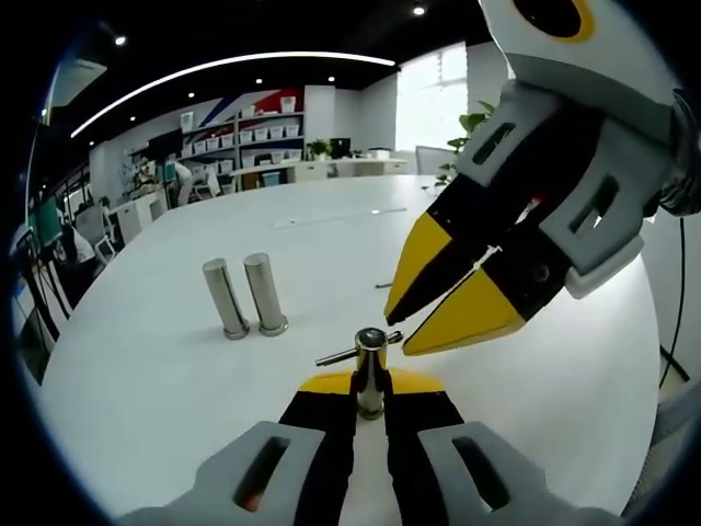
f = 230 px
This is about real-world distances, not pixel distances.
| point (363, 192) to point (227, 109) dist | 5494 mm |
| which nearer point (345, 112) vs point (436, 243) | point (436, 243) |
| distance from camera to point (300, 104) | 4219 mm |
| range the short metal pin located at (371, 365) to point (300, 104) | 5821 mm |
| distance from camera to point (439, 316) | 77 mm |
